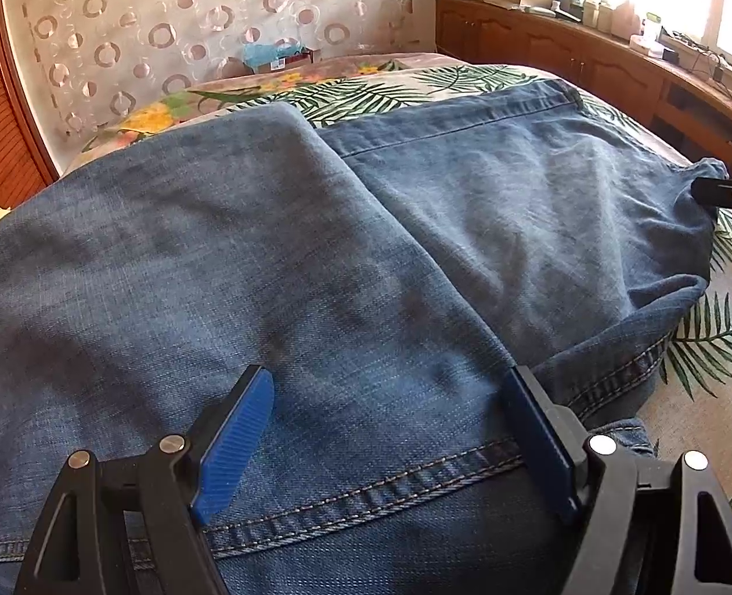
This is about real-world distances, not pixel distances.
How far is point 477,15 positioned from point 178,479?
2012 millimetres

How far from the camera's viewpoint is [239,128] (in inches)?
5.98

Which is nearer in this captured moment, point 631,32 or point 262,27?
point 631,32

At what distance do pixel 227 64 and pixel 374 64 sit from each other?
2.954 feet

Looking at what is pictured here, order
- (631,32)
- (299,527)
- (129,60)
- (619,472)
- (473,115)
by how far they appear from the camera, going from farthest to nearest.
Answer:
(129,60) → (631,32) → (473,115) → (299,527) → (619,472)

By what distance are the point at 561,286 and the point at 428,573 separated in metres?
0.12

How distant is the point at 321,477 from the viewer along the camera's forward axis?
9.2cm

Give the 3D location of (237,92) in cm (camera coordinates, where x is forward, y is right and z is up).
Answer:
(100.8, -44.1, 67.6)

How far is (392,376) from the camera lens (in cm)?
11.0

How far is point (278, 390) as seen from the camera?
4.24 inches

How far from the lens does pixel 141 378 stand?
0.10m

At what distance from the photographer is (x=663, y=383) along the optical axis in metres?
0.11

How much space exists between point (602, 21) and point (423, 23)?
102.9 cm

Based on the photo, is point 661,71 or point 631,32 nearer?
point 661,71

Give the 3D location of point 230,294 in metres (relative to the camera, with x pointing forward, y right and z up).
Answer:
(0.123, -0.049, 0.001)

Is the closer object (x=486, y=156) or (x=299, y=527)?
(x=299, y=527)

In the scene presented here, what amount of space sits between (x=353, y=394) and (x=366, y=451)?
0.059 ft

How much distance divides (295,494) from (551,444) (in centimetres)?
6.9

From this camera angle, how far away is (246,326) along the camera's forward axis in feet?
0.39

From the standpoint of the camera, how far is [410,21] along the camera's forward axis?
156.5 cm

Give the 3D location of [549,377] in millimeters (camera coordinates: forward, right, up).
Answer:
(108, 62, -28)

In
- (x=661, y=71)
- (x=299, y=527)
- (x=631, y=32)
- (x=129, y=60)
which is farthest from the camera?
(x=129, y=60)

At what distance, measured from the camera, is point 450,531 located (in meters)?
0.08
